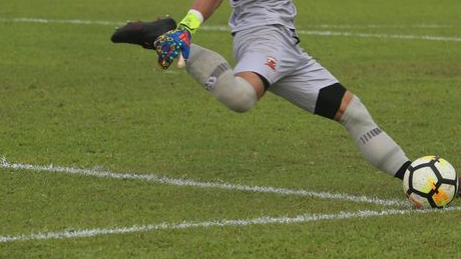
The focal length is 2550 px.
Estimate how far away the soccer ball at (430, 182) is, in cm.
1300.0
